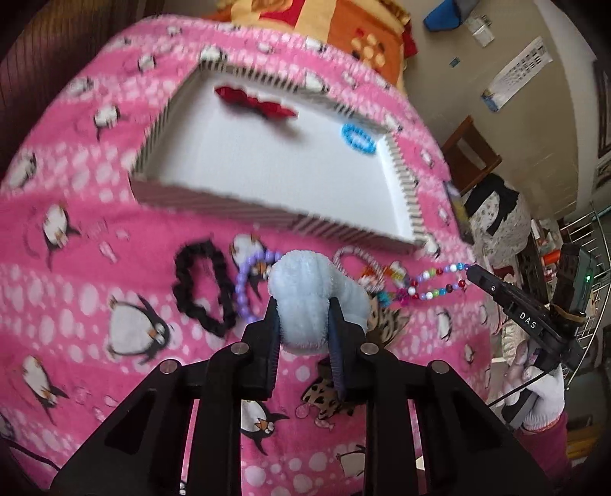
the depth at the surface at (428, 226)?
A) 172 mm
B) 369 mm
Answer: B
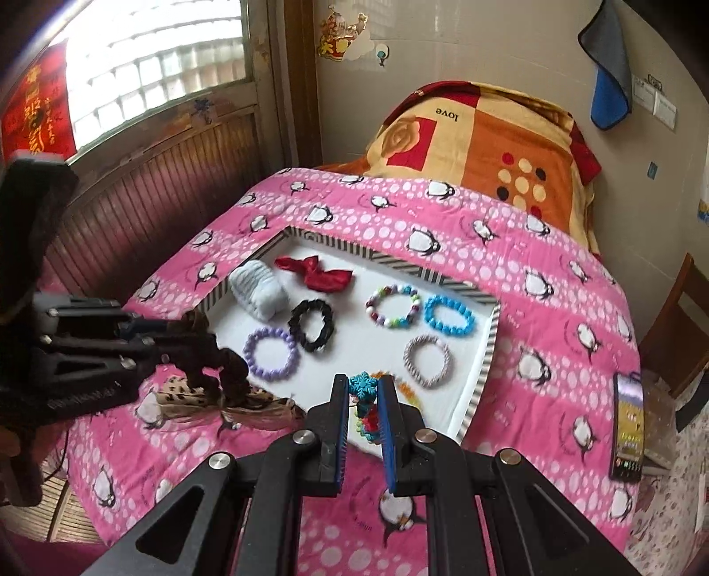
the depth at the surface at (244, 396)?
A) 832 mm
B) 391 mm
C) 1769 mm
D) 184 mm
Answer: D
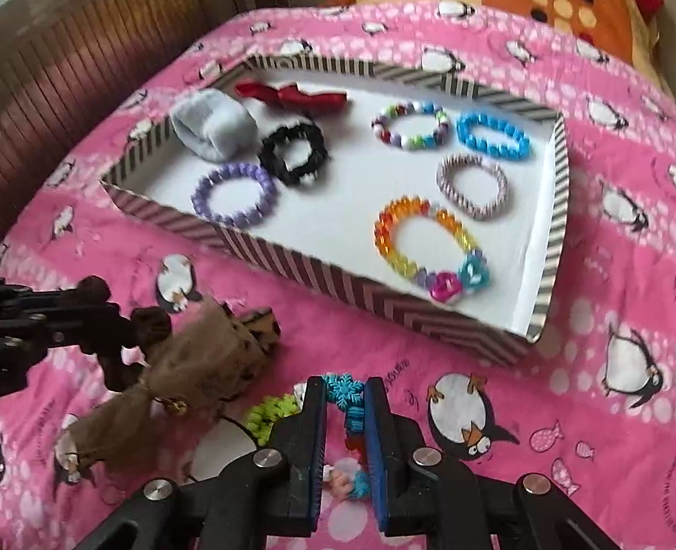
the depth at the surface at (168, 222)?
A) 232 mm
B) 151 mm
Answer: A
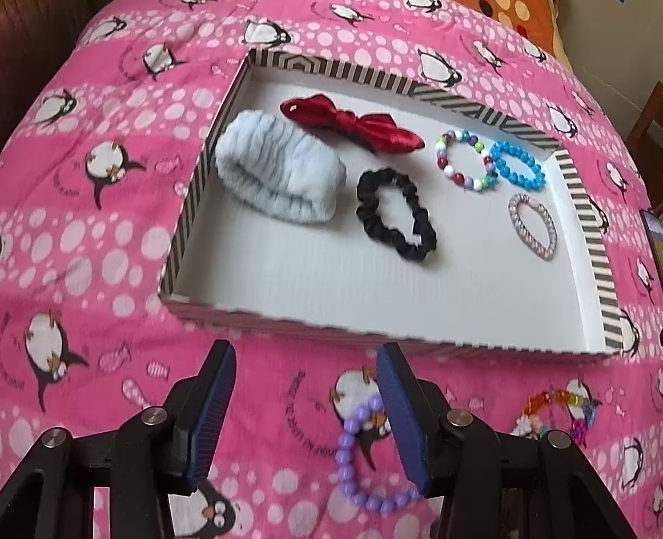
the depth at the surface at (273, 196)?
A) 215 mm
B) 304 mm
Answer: A
